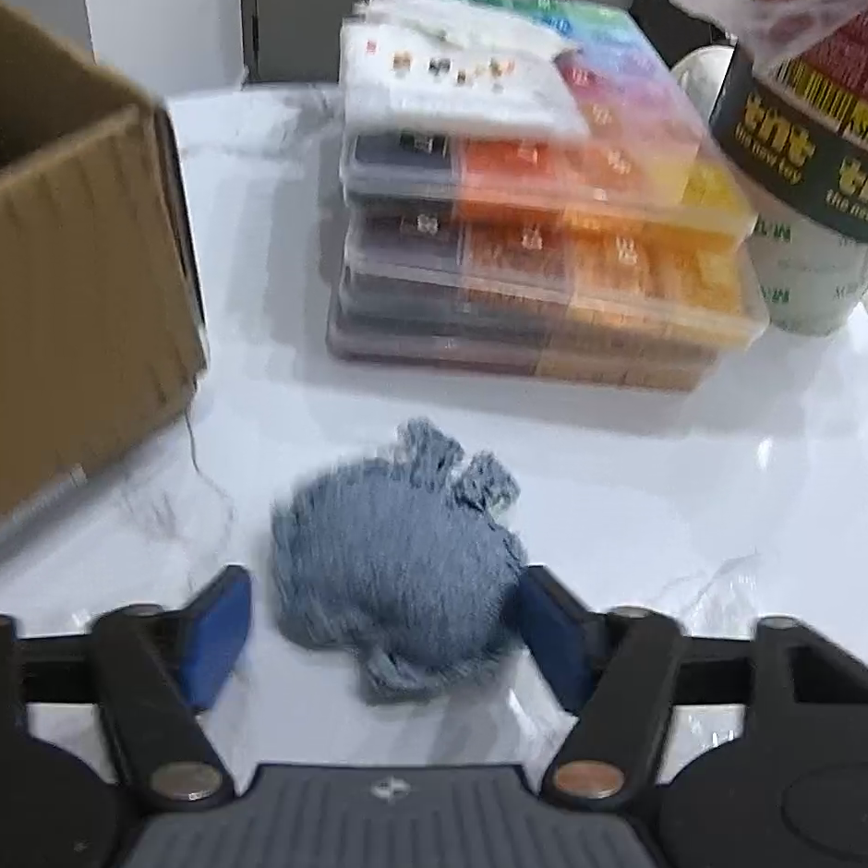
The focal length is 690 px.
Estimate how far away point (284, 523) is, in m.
0.17
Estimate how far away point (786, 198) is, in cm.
21.0
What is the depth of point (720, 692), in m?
0.09
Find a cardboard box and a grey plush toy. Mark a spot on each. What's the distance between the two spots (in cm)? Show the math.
Cardboard box: pixel (7, 347), depth ~ 12.3 cm
Grey plush toy: pixel (392, 560), depth ~ 15.9 cm
Offset across the image ~ 9.1 cm
Depth offset = 15.9 - 12.3 = 3.6 cm
Straight-line distance = sqrt(offset across the image**2 + depth offset**2) = sqrt(9.1**2 + 3.6**2) = 9.8 cm
